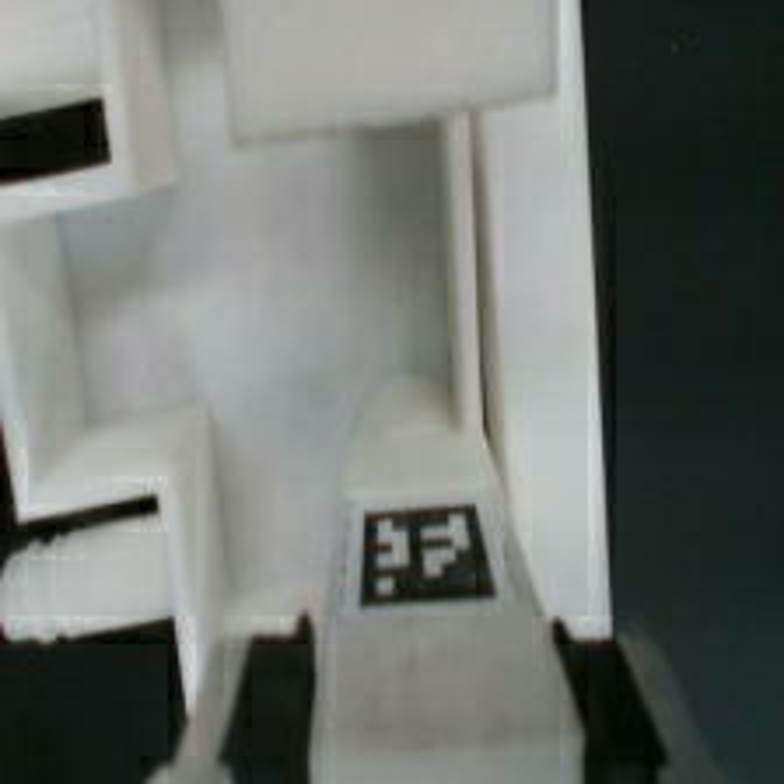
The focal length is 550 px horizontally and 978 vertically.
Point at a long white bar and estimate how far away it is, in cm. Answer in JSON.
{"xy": [526, 351], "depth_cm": 11.6}
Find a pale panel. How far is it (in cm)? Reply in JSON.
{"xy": [351, 281], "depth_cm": 13.9}
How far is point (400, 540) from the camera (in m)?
0.09
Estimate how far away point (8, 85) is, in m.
0.12
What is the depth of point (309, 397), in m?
0.14
